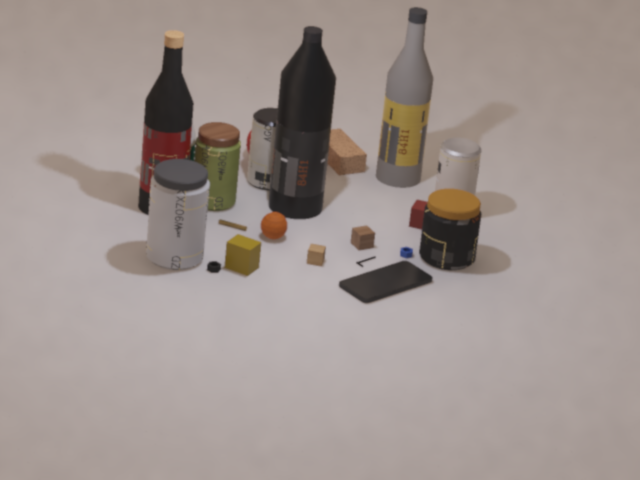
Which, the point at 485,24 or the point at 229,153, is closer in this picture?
the point at 229,153

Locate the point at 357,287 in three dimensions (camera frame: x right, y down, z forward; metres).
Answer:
(0.057, 0.072, 3.846)

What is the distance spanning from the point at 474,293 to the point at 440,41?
97.2cm

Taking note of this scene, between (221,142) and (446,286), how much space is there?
16.77 inches

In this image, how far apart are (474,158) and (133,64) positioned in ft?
2.531

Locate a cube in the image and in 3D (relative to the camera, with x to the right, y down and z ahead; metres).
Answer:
(362,237), at (0.067, -0.004, 3.960)

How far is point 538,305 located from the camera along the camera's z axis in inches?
152.23

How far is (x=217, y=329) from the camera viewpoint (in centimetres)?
371.0

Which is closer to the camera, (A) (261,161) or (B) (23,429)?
(B) (23,429)

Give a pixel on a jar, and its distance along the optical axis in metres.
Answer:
(219, 162), 3.996 metres

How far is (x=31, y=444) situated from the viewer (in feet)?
11.124

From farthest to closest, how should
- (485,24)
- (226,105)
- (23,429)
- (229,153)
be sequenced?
(485,24)
(226,105)
(229,153)
(23,429)

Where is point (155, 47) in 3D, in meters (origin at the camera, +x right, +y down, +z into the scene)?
(-0.299, -0.350, 4.592)

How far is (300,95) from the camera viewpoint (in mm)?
3944

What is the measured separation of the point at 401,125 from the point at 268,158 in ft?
0.741

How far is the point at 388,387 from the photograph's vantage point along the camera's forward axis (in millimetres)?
3609

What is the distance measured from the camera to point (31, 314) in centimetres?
369.7

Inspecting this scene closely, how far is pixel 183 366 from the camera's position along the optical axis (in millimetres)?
3607

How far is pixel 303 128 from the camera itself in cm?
396.8
